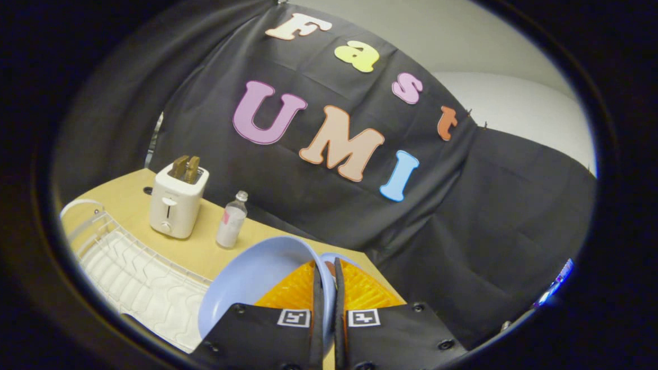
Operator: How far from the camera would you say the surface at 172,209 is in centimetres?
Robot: 33.3
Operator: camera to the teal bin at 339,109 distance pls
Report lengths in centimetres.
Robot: No teal bin visible
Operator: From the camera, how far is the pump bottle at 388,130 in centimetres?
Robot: Not in frame
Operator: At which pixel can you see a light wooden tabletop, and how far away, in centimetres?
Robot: 203,248, 40.9cm
